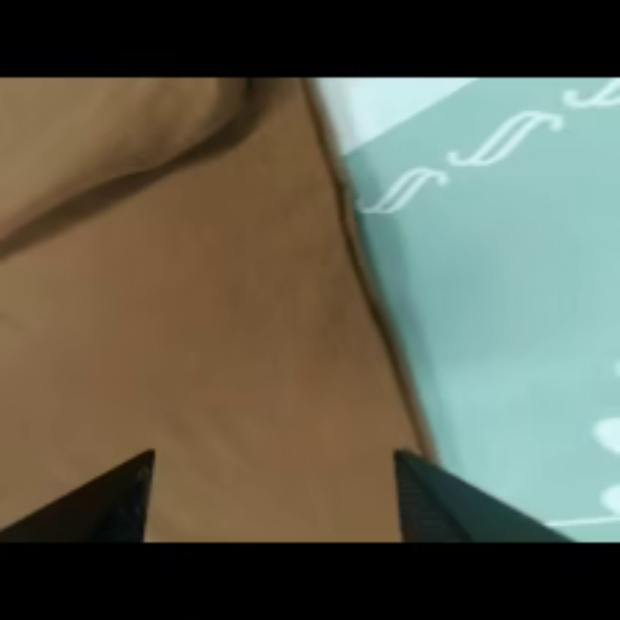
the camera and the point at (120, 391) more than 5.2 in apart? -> Yes
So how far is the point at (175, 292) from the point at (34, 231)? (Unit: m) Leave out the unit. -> 0.099
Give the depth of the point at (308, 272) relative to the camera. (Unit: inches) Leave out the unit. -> 9.3
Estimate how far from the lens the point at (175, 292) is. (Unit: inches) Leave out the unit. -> 11.0
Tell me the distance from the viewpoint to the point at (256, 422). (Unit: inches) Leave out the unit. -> 10.7
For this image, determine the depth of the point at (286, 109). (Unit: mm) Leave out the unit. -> 224
